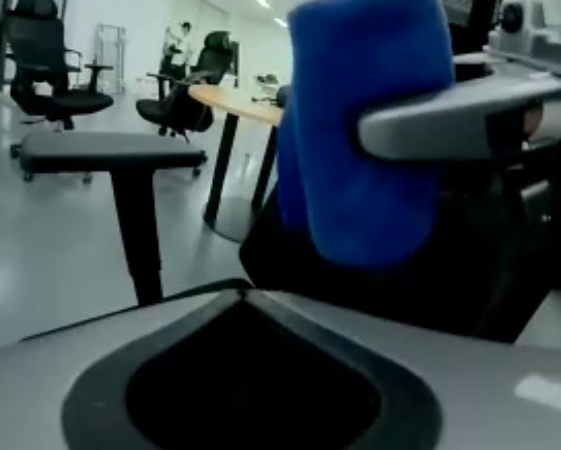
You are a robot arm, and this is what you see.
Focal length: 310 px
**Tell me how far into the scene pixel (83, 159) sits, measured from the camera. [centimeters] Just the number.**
31.0

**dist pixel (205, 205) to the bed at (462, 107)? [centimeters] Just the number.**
Not in this picture

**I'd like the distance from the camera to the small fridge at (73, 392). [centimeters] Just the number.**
Not in this picture

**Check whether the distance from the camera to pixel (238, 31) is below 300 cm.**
No

